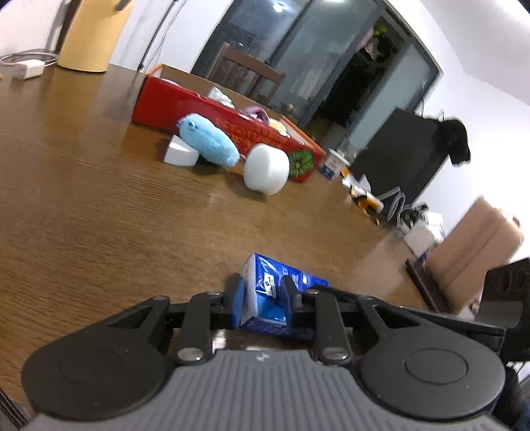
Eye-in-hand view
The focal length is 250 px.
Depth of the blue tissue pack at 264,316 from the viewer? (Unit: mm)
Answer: About 133 millimeters
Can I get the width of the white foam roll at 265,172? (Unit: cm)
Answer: About 5.7 centimeters
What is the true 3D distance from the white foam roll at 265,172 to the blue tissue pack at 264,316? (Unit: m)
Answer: About 0.195 meters
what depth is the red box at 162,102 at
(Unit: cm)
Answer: About 29.0 centimeters
